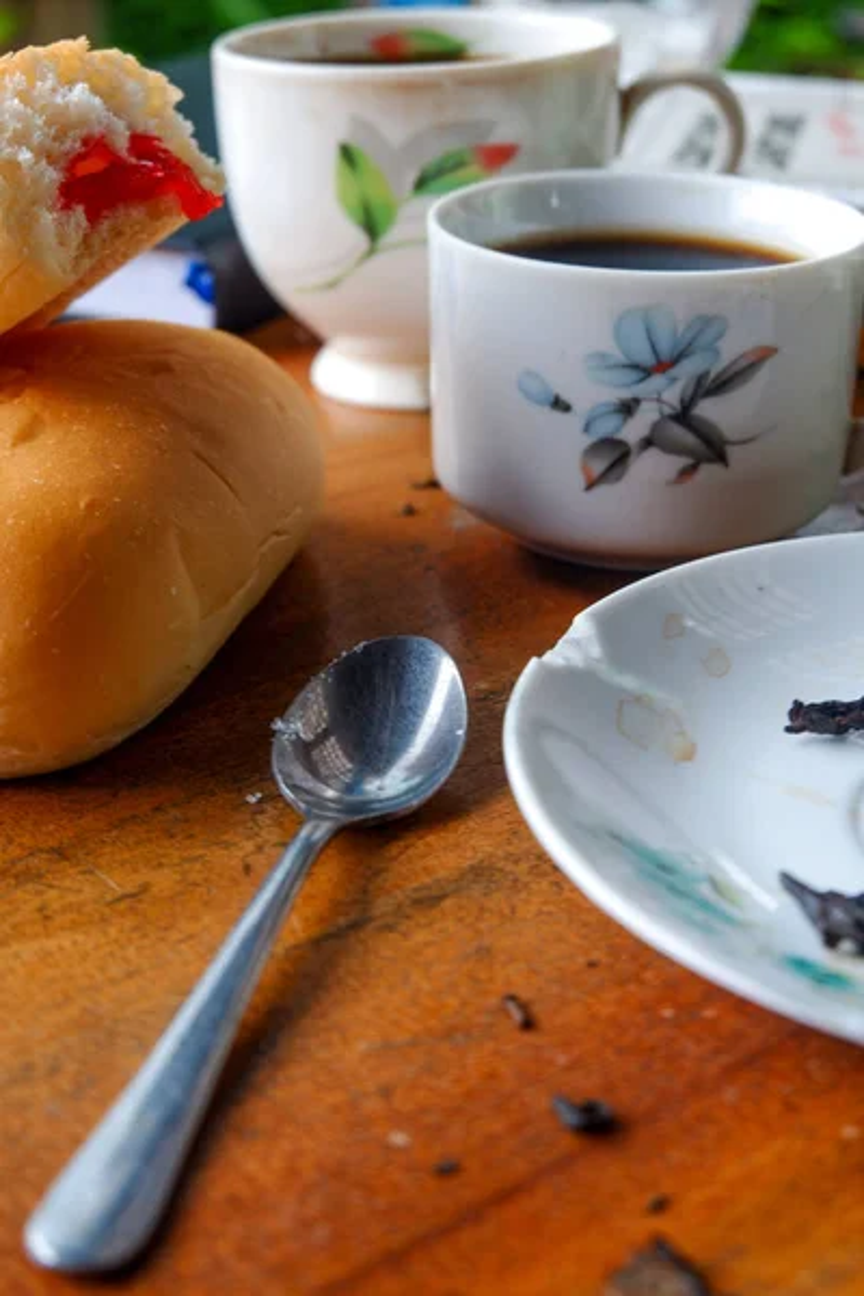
What's the depth to the spoon handle at (163,1098)? (in cm) Return JSON.
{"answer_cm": 31}
What's the depth to the spot at (424,729)? (in cm) Return JSON.
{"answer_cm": 39}
What's the depth to the spot at (500,610)? (in cm) Return JSON.
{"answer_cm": 44}
What's the depth to the spot at (251,720)? (in cm) Return JSON.
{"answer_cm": 41}
